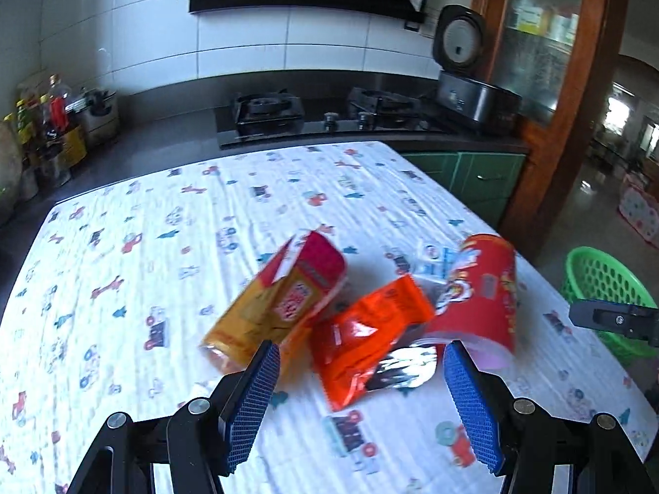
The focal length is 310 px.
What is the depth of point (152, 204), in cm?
40.7
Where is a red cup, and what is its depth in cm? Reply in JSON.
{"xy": [486, 295], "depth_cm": 21.7}
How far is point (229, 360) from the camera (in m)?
0.188
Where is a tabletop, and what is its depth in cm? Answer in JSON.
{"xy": [163, 226], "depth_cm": 36.9}
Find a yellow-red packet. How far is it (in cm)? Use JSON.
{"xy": [281, 304], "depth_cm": 22.1}
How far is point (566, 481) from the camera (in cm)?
17.8
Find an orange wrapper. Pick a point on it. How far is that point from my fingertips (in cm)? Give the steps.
Where the fingertips would meet: at (361, 347), depth ≈ 13.1 cm
Orange wrapper: at (372, 332), depth ≈ 24.1 cm
Forward = object depth - fingertip depth = 24.1 - 13.1 = 11.0 cm
Right of the fingertips ≈ 0.9 cm
Down from the fingertips ≈ 1.7 cm
Total distance = √(forward² + right² + down²) = √(11.0² + 0.9² + 1.7²) = 11.2 cm
